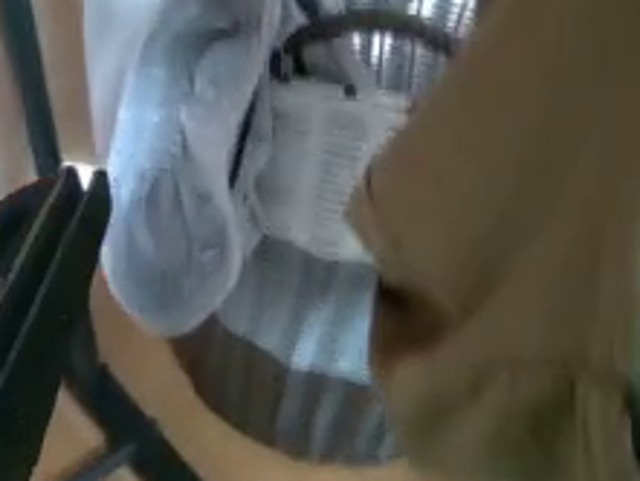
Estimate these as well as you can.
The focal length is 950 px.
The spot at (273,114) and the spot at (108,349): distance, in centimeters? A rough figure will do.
Approx. 47 cm.
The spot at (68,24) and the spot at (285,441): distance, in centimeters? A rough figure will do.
Approx. 42 cm.
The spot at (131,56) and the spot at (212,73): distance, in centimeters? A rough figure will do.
Approx. 5 cm.
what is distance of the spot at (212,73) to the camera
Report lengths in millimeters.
Approx. 479 mm.
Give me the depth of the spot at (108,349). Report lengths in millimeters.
Approx. 918 mm.
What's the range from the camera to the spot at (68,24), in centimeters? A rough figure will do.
Approx. 85 cm.
